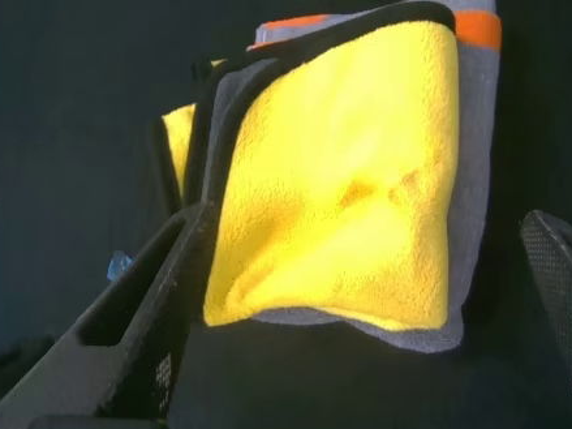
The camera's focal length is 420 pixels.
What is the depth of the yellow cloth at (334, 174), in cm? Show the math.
Actual size ≈ 12.3 cm
Opposite edges: (325, 309), (343, 45)
Size in pixels = √((343 - 325)² + (309 - 45)²) = 265 px
Depth = focal length × actual size / size in pixels = 420 × 12.3 / 265 = 19.5 cm
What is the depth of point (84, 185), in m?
0.386
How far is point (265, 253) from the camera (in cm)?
21.4
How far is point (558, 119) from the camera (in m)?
0.235
